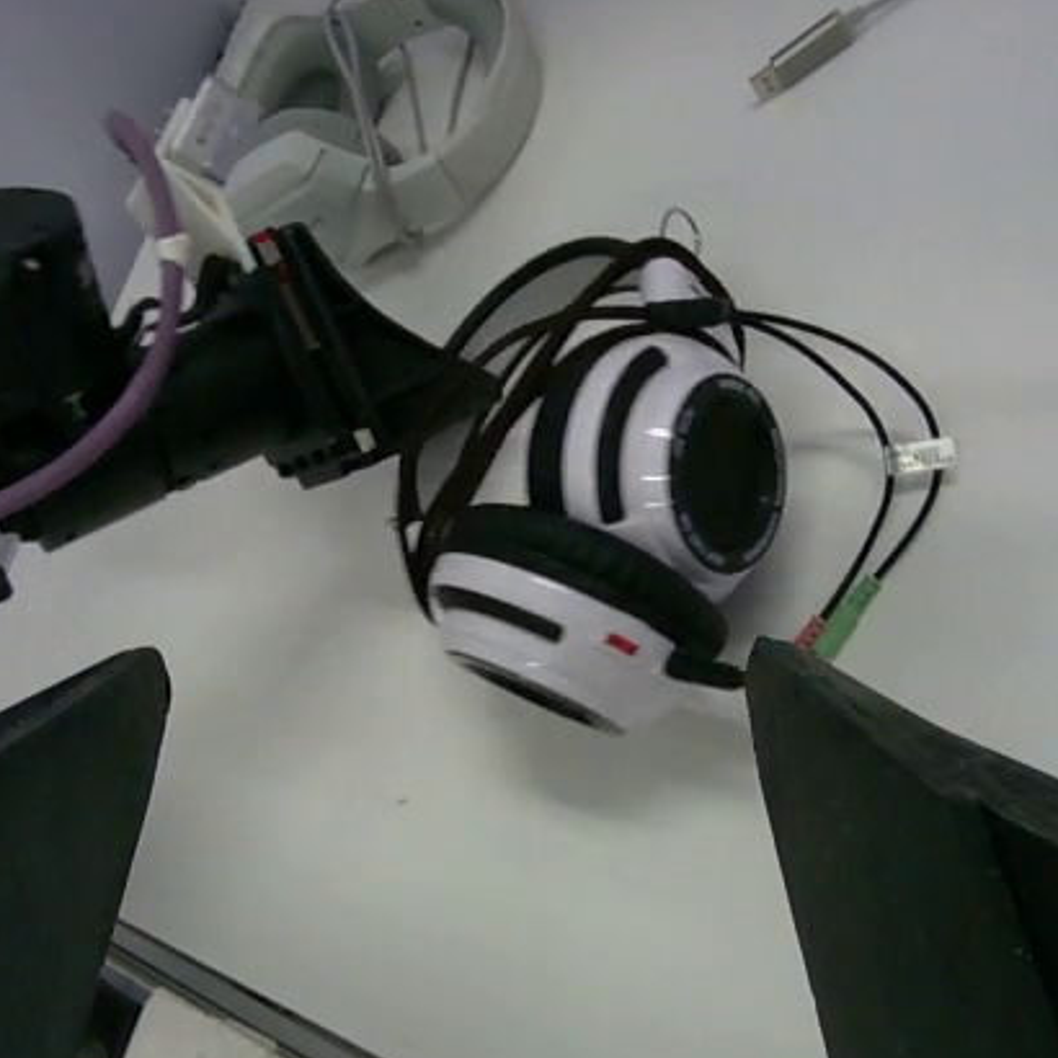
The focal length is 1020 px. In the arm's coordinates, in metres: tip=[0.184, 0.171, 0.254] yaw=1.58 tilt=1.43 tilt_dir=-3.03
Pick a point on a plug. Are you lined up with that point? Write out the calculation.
Plug: pixel (803, 63)
Where the gripper would land, going straight down: (918, 909)
Offset right in the picture ≈ 0.033 m, after correcting for the viewing angle (in raw pixels, the point is left of the landing spot)
Offset up in the picture ≈ 0.364 m
Picture right, in the arm's axes = (cos(yaw), sin(yaw)) = (cos(1.58), sin(1.58)) = (-0.009, 1.000)
Picture up, in the arm's axes = (-sin(yaw), cos(yaw)) = (-1.000, -0.009)
Move = offset right × picture right + offset up × picture up = 0.033 × (-0.009, 1.000) + 0.364 × (-1.000, -0.009) = (-0.364, 0.030) m
Goal = tip + move = (0.184, 0.171) + (-0.364, 0.030) = (-0.180, 0.201) m
Length of the move = √((-0.364)² + 0.030²) = 0.365 m
Lined up (within 0.02 m)? 0.365 ≥ 0.02, so no
